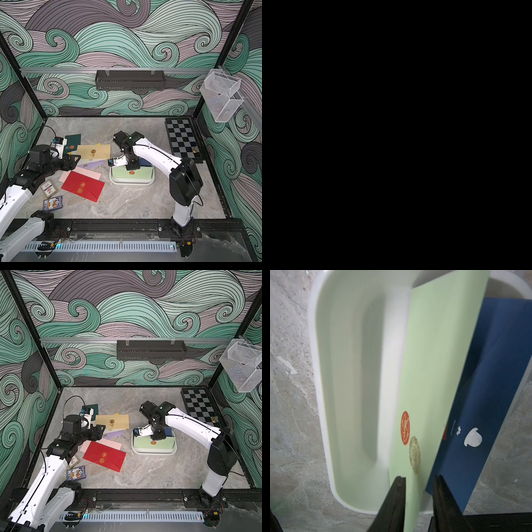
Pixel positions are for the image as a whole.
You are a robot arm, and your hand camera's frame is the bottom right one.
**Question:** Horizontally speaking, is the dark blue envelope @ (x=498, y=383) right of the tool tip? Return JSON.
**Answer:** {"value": true}

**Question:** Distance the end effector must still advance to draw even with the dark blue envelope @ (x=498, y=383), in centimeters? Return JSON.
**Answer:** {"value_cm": 4.8}

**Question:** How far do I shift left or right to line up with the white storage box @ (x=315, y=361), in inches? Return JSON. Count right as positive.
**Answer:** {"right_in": -2.7}

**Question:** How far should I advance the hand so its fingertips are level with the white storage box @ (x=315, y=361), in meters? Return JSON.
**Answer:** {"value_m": 0.038}

